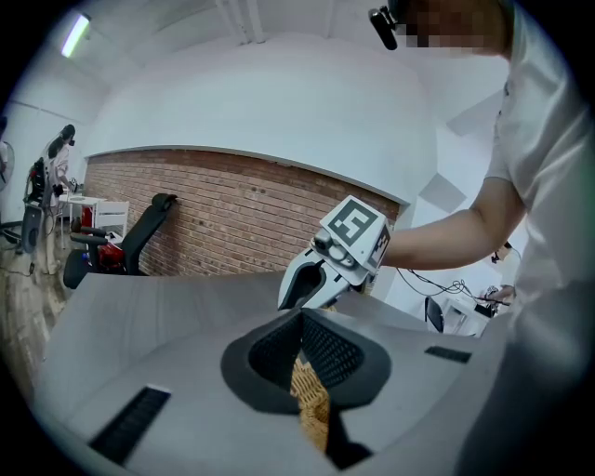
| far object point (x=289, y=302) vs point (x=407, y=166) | point (x=407, y=166) |
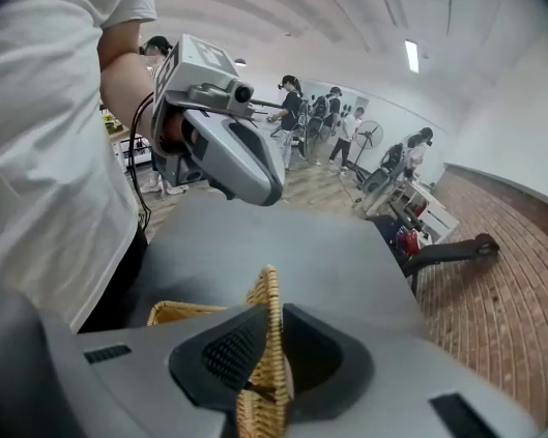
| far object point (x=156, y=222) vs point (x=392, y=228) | point (x=156, y=222) |
